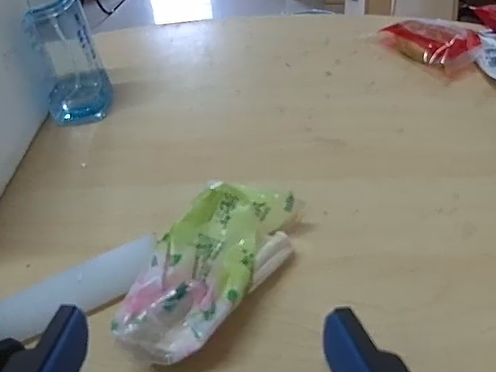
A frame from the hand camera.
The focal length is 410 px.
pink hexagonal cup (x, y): not in the image
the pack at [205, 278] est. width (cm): 3.7
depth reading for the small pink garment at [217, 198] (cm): not visible
